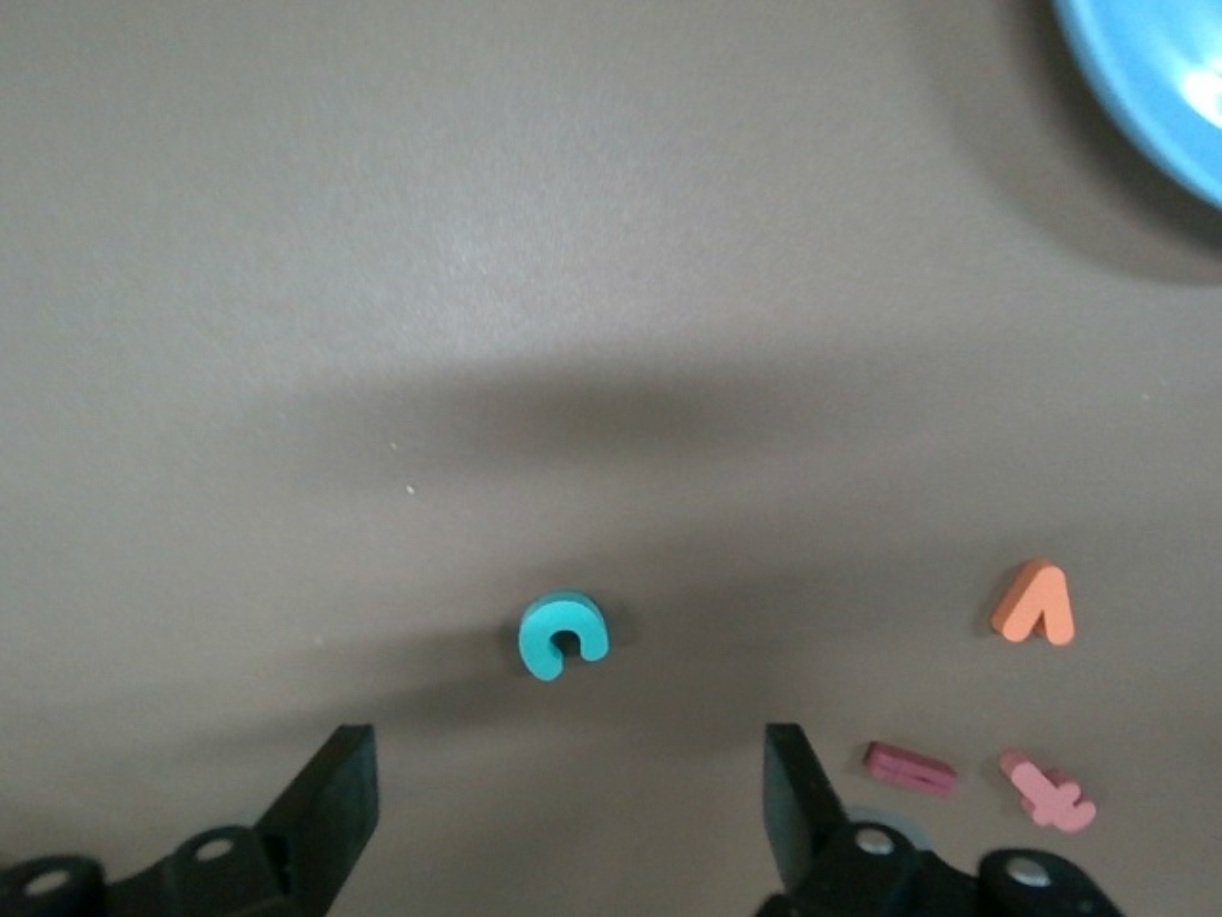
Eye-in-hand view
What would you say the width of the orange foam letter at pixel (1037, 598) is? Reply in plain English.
1.8 cm or so.
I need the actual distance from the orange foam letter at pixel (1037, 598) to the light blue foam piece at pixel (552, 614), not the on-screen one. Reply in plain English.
approx 14.3 cm
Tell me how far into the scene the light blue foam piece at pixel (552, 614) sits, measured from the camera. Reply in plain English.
I'd estimate 20.7 cm.
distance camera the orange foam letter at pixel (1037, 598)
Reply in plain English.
Estimated at 21.8 cm.
